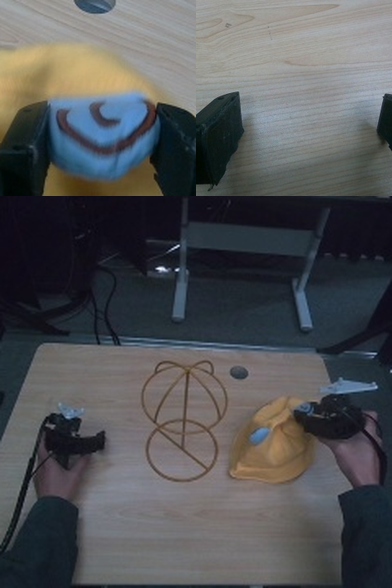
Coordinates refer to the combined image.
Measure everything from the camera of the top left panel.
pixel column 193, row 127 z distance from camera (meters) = 0.088
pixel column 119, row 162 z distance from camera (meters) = 0.093
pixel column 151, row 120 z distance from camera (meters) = 0.101
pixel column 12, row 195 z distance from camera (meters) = 0.073
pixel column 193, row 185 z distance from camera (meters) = 0.075
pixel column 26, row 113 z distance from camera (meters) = 0.097
